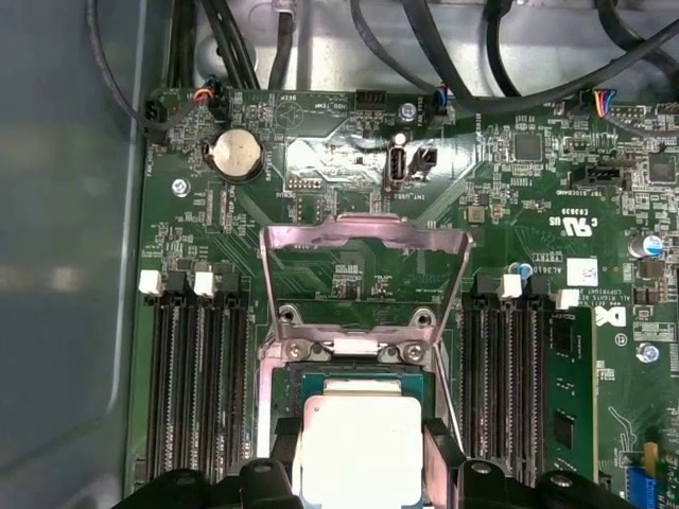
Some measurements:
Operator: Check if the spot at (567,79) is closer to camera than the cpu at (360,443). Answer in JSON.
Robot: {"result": false}
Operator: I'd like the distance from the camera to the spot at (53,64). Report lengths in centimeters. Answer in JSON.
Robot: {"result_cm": 12.4}
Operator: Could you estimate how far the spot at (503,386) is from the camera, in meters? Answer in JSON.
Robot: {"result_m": 0.167}
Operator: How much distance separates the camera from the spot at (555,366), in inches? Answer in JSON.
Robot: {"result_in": 6.3}
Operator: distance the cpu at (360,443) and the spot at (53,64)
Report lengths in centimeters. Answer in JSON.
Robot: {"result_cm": 15.7}
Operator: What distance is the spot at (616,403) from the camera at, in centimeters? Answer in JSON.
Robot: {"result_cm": 17.0}
